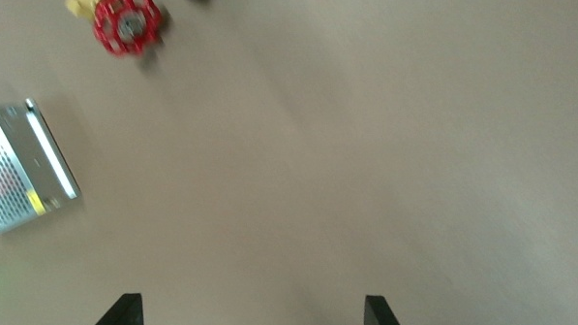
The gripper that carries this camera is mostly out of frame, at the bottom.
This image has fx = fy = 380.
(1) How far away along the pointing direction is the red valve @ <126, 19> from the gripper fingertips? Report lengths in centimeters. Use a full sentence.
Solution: The gripper's remaining advance to be level with the red valve @ <126, 19> is 11.6 centimeters.
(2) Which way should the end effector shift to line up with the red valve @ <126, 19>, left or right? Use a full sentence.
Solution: Relative to my fingers, the red valve @ <126, 19> is on my left.
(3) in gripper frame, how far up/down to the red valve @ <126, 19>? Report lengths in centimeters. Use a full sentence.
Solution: The TCP, moving up or down in the gripper's own frame to center on the red valve @ <126, 19>, needs to go 16.2 centimeters up.
